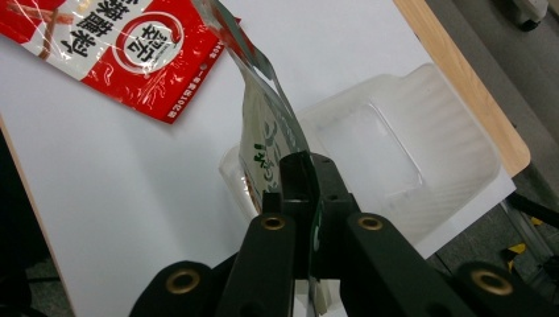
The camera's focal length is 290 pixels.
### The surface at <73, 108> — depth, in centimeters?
27.3 centimeters.

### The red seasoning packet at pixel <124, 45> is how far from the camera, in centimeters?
30.0 centimeters.

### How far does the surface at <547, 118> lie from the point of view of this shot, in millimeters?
1319 millimeters.

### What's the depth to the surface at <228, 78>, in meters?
0.321 meters.

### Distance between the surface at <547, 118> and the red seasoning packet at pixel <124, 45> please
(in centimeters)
174.0 centimeters.

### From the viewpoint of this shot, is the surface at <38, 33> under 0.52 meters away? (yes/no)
Yes.

